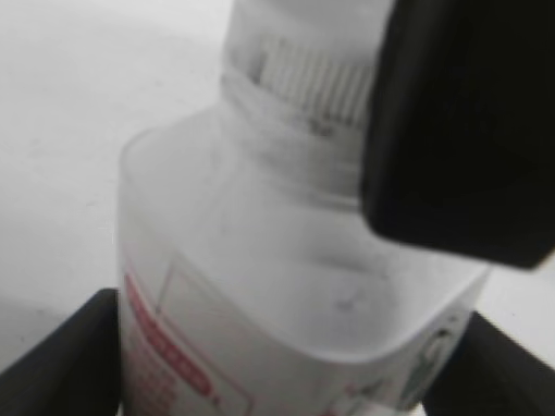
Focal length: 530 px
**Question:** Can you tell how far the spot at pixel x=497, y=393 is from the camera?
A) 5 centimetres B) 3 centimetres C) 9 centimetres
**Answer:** C)

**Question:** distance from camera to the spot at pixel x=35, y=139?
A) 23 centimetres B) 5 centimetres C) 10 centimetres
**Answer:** A)

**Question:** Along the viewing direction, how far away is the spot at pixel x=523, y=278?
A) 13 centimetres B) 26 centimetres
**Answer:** B)

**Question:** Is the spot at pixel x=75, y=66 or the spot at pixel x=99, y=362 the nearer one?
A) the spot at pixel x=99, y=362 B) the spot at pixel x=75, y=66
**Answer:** A)

